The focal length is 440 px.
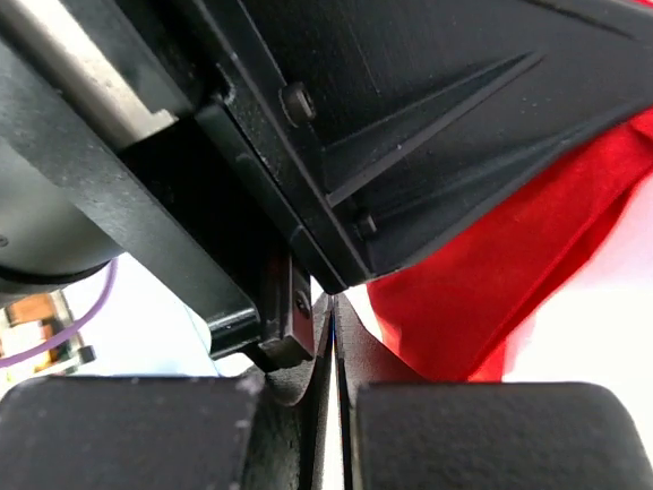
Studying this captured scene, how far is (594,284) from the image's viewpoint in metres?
0.116

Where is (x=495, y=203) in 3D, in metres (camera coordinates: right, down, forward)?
(0.036, -0.009, 0.094)

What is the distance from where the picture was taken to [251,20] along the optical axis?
7.2cm

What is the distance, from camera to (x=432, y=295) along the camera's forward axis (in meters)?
0.150

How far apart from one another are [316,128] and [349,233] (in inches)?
0.84

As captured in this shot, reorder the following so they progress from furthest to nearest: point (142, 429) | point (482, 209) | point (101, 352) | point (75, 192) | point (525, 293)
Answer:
point (101, 352) → point (525, 293) → point (482, 209) → point (75, 192) → point (142, 429)

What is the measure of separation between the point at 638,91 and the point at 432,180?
4.4cm

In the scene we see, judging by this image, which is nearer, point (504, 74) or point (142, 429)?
point (142, 429)

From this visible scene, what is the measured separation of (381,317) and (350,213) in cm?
8.1

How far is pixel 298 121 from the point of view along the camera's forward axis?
0.254ft

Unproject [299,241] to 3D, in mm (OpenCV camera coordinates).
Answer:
(-5, -1, 84)

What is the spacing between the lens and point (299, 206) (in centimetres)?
8.0

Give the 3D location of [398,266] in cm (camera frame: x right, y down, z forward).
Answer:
(1.5, 0.5, 9.3)

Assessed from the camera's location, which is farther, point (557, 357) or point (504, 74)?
point (557, 357)

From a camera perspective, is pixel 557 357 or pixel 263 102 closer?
pixel 263 102

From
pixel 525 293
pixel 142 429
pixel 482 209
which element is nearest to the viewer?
pixel 142 429

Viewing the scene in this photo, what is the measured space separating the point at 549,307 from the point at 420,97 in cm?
8.0

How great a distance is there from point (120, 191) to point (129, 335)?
1.688ft

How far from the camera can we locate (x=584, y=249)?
4.55 inches

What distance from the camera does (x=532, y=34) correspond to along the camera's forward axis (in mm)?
78

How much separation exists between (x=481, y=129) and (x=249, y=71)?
4.9cm

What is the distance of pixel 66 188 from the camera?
6.2 centimetres

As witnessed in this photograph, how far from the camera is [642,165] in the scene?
0.101 meters
